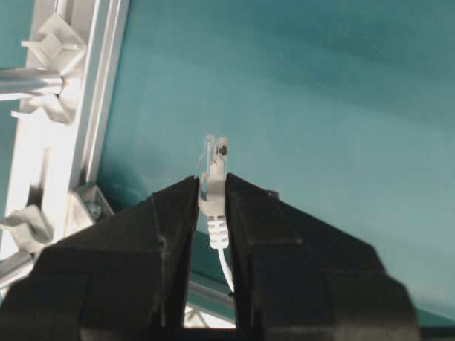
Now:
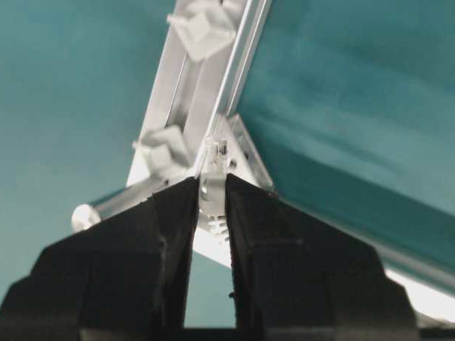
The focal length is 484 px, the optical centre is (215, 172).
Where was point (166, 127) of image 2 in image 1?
[27, 206]
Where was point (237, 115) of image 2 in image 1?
[95, 186]
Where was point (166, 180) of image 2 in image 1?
[33, 252]
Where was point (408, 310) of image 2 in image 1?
on the gripper
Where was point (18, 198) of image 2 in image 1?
out of view
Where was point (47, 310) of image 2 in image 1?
on the gripper
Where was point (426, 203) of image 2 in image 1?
hidden
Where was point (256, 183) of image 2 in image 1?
hidden
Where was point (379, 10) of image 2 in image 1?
[200, 91]
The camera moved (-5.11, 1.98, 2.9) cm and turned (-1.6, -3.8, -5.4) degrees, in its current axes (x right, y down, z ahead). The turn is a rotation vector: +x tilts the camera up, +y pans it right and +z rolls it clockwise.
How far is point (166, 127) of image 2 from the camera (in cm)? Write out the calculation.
Same point in image 1: (27, 206)
Lens distortion: small
Without the rotation = (27, 206) rotated by (1.6, 3.8, 5.4) degrees = (62, 176)
Shift in x = 62 − 166 = -104 px
Pixels from centre = 62 − 215 = -153 px
Depth = (focal length × move right − pixels from centre × move ahead) / shift = (484 × (-5.11) − (-153) × 2.9) / (-104) = (-2473.24 − (-443.7)) / (-104) = -2029.54 / (-104) = 19.5 cm
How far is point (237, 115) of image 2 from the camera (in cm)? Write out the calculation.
Same point in image 1: (95, 186)
Lens distortion: small
Without the rotation = (95, 186) rotated by (1.6, 3.8, 5.4) degrees = (128, 163)
Shift in x = 128 − 237 = -109 px
Pixels from centre = 128 − 215 = -87 px
Depth = (focal length × move right − pixels from centre × move ahead) / shift = (484 × (-5.11) − (-87) × 2.9) / (-109) = (-2473.24 − (-252.3)) / (-109) = -2220.94 / (-109) = 20.4 cm
